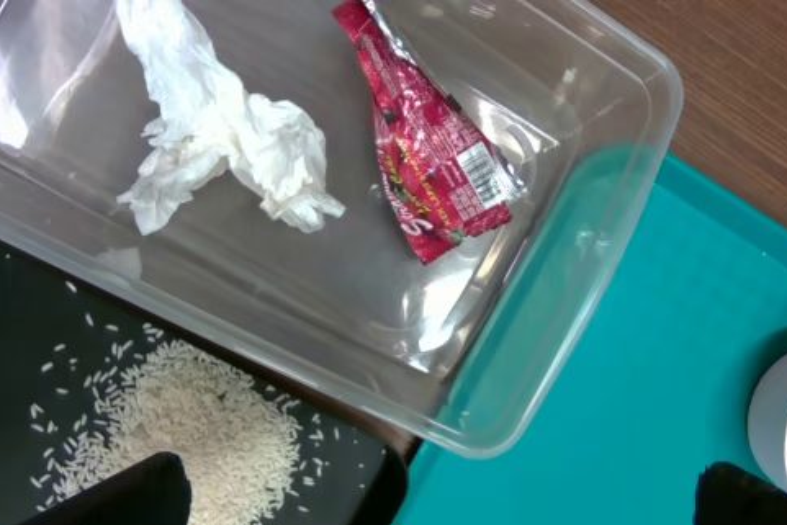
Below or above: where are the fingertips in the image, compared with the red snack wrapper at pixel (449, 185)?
Below.
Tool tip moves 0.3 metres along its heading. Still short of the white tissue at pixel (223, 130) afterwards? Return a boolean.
False
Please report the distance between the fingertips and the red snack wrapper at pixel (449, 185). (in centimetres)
20.9 centimetres.
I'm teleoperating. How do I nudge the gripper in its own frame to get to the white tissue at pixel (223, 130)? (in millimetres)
99 millimetres left; 35 millimetres up; 176 millimetres forward.
